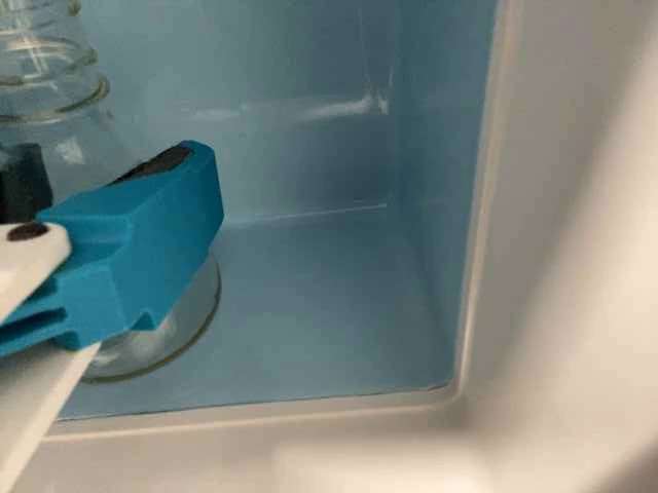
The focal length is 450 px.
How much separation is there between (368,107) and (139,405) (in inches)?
6.54

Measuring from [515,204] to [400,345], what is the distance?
9.3cm

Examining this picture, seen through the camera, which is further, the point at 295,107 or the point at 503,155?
the point at 295,107

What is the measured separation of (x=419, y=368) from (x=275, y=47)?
0.502 feet

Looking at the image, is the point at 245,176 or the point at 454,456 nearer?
the point at 454,456

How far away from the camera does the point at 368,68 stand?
209mm

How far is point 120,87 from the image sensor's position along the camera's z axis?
21.5cm

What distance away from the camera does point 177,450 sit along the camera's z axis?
0.540 ft

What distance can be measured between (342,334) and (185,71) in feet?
0.46

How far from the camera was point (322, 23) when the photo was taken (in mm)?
198

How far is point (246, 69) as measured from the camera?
0.21 metres

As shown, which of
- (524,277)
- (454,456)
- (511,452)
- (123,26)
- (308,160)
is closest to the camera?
(524,277)

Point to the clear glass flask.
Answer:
(51, 62)

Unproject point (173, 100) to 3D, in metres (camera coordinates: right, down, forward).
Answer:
(-0.073, -0.071, 0.218)

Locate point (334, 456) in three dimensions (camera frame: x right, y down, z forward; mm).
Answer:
(3, 73, 157)

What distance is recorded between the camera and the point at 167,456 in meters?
0.16

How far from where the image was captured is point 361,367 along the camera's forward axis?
0.18m

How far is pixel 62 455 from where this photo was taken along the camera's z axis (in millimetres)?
168
